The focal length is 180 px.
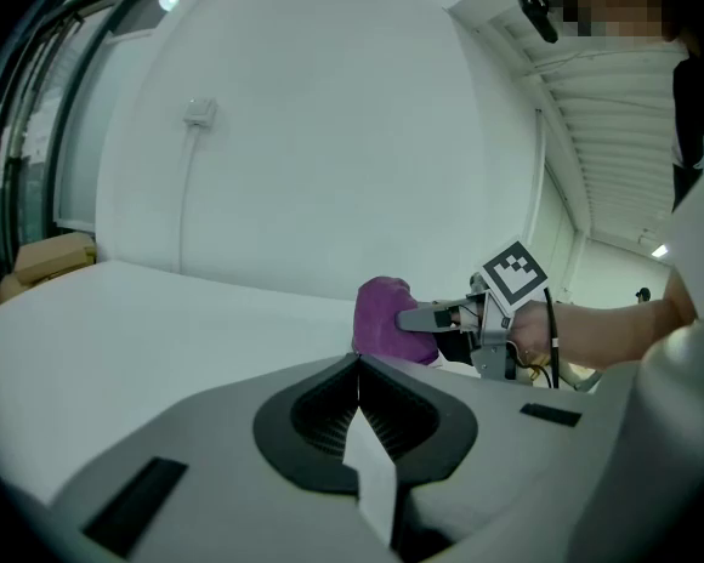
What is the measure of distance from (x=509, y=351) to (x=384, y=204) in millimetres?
610

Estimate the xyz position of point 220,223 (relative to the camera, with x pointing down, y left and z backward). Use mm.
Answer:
(-173, 411, -482)

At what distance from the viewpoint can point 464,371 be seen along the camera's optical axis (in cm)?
32.0

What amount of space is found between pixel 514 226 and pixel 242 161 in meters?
1.60

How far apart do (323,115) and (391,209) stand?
1.351 feet

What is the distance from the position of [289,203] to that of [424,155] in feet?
1.87

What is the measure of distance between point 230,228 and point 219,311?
28.6cm

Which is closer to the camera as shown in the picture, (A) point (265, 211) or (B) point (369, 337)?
(B) point (369, 337)

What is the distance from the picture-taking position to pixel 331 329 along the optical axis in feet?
1.32

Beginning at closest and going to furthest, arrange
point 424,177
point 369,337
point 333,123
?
point 369,337, point 333,123, point 424,177

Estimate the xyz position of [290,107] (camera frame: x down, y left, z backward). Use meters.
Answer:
(-0.549, 0.199, -0.421)

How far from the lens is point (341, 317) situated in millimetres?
466

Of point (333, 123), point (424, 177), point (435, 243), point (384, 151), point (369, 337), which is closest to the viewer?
point (369, 337)

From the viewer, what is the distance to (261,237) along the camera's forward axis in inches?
21.29

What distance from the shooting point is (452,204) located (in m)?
0.75

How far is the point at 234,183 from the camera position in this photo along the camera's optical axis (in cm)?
45.7

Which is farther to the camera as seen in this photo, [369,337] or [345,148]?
[345,148]

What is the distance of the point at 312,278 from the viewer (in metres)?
0.65

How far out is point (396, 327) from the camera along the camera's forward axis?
9.53 inches

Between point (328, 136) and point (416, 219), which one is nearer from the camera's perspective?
point (328, 136)

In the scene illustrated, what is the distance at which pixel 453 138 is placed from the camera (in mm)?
633

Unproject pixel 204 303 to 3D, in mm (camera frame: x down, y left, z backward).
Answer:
(57, 340, -359)

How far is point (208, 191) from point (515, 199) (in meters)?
1.67
